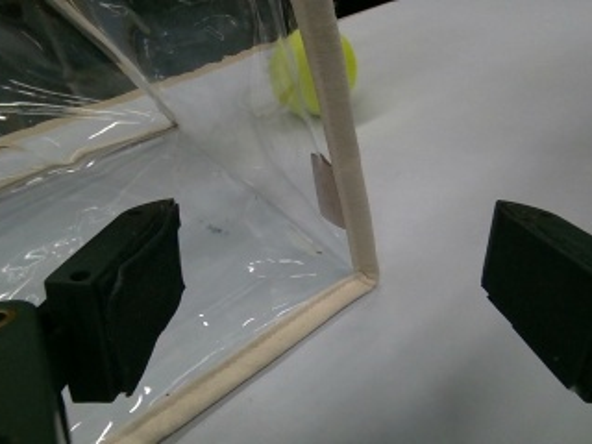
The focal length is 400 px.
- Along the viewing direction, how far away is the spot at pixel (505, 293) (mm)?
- Its depth is about 91 millimetres.
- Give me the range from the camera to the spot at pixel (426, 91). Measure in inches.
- It's roughly 13.1 inches from the lens.
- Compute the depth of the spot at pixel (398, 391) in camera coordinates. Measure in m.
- About 0.142 metres.
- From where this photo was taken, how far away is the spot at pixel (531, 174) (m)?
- Roughly 0.226 metres.
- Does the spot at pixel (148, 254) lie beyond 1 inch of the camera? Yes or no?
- yes
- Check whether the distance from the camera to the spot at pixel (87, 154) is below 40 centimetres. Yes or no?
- yes
